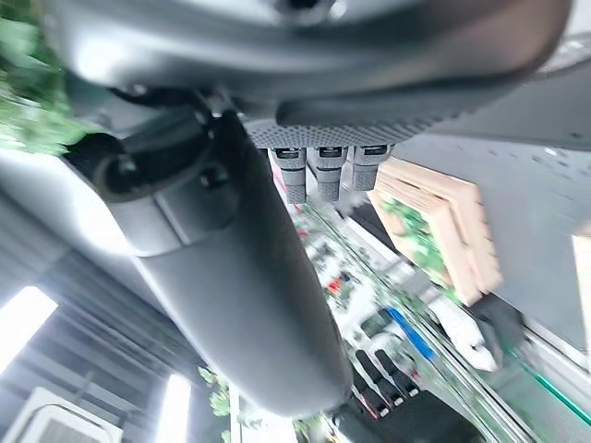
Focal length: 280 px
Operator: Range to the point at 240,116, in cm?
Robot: 6.3
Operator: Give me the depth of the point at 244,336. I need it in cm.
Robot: 7.3
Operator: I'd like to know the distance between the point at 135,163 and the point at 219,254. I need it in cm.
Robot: 2.4
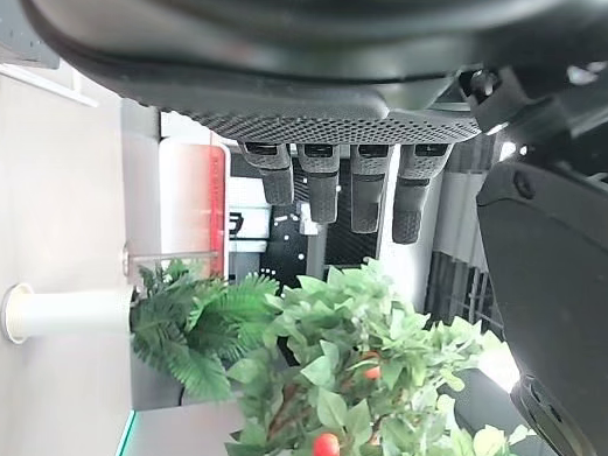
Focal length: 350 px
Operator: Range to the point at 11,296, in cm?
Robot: 150.2
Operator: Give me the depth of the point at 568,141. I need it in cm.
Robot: 5.8
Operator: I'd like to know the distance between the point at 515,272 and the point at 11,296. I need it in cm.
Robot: 187.9
